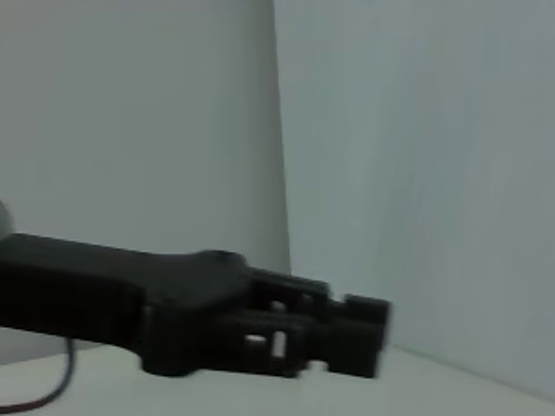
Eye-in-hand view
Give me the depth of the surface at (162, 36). 84.6 centimetres.
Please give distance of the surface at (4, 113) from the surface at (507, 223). 34.6 centimetres.
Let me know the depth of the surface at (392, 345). 81.7 centimetres.
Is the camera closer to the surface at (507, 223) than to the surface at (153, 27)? Yep.
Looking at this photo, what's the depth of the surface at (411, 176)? 77.4 centimetres.
